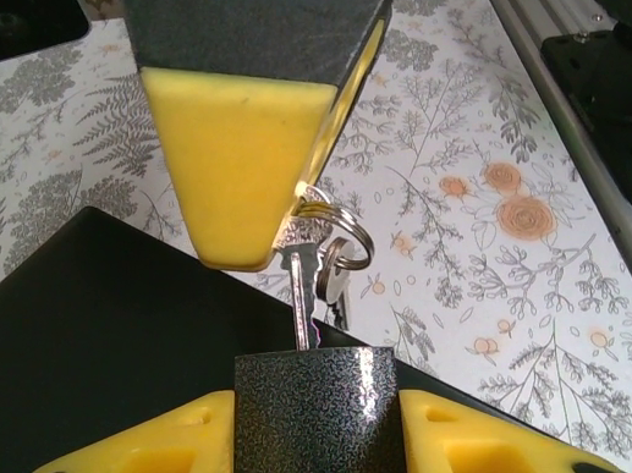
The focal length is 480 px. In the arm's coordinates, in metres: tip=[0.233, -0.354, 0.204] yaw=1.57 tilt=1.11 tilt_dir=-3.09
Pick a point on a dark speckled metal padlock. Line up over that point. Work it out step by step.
Dark speckled metal padlock: at (318, 411)
Going straight down, the gripper lands at: (318, 415)
Error right in the image ≈ 0.001 m
Error up in the image ≈ -0.002 m
Image right, in the arm's axes = (cos(yaw), sin(yaw)) = (cos(1.57), sin(1.57)) = (0.001, 1.000)
Image up, in the arm's axes = (-sin(yaw), cos(yaw)) = (-1.000, 0.001)
Move = error right × image right + error up × image up = 0.001 × (0.001, 1.000) + (-0.002) × (-1.000, 0.001) = (0.002, 0.001) m
New position = tip + move = (0.233, -0.354) + (0.002, 0.001) = (0.235, -0.353) m
Length of the move = √(0.002² + 0.001²) = 0.002 m
Lined up before moving (within 0.02 m)? 0.002 < 0.02, so yes
